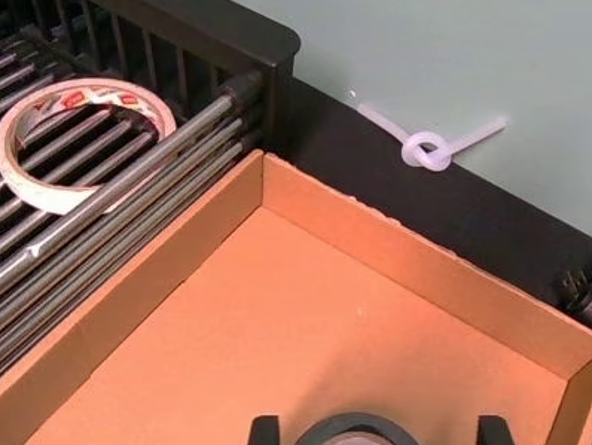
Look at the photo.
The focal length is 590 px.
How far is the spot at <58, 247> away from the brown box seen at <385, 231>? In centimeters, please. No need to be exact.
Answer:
~15 cm
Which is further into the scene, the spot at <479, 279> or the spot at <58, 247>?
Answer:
the spot at <479, 279>
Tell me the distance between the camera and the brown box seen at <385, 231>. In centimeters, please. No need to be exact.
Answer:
~29 cm
